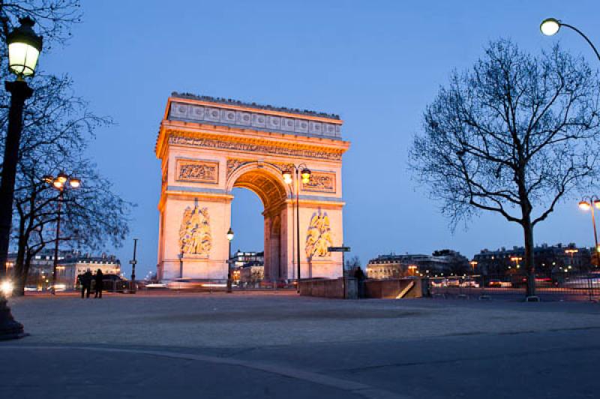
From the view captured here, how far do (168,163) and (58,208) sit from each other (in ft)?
53.5

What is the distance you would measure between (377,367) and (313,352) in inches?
42.4

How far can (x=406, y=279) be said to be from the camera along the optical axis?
891 inches

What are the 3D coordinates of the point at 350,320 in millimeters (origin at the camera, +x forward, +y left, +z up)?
(9055, -928, -2219)

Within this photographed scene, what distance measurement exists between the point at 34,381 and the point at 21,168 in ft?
43.5

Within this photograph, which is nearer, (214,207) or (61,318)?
(61,318)

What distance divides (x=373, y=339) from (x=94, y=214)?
15.3m

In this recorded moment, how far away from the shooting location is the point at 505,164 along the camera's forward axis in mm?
19859

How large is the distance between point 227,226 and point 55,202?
17.7 metres

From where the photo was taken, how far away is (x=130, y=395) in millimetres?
3025

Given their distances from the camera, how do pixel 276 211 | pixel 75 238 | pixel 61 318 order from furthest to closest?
pixel 276 211, pixel 75 238, pixel 61 318

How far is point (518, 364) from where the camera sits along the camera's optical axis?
4.25 m

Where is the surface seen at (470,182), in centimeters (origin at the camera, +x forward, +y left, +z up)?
(1997, -689, 68)

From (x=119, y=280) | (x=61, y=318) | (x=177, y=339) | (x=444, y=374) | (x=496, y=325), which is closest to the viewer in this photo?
(x=444, y=374)

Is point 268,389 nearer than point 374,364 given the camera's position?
Yes

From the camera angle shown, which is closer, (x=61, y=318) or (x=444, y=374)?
(x=444, y=374)

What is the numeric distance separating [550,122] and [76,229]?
19754 millimetres

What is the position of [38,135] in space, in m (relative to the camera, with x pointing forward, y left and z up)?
(15.20, 8.04, 1.97)

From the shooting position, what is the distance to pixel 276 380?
357cm

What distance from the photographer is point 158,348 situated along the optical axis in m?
5.53

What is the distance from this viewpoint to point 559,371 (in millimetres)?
3883

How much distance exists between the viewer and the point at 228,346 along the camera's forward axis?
572cm

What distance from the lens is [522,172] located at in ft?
62.5
